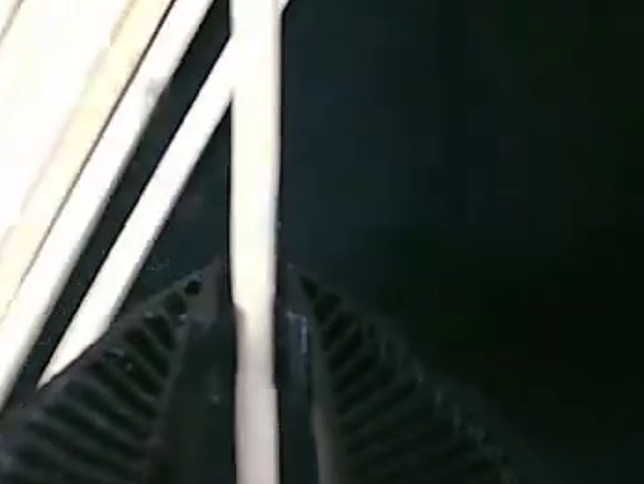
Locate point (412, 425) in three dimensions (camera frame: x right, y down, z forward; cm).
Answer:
(1.0, 2.1, 10.0)

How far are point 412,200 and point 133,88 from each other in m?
0.062

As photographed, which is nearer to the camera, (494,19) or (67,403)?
(67,403)

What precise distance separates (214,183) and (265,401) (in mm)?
52

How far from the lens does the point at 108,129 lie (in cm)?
16.6

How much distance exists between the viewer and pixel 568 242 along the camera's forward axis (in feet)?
0.607

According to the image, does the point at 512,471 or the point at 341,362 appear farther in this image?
the point at 341,362

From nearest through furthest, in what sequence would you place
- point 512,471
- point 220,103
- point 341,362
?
point 512,471 < point 341,362 < point 220,103

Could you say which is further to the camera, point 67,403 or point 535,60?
point 535,60

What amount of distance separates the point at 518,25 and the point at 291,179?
55 mm

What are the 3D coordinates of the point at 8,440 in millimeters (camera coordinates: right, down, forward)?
(-35, 22, 96)

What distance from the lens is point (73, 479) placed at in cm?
9.2

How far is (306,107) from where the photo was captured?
169 millimetres

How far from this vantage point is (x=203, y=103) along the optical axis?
166mm

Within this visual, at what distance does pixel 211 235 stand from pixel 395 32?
56 millimetres

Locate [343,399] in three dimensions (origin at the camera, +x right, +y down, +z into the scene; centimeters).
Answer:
(0.3, 1.9, 10.6)

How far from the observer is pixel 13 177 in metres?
0.167

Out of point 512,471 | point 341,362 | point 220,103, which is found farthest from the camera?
point 220,103

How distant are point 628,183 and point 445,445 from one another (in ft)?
0.347

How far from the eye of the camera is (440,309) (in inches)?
7.35

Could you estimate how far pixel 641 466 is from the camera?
0.673ft

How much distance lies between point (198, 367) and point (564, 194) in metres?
0.097

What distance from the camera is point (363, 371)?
11.1 cm
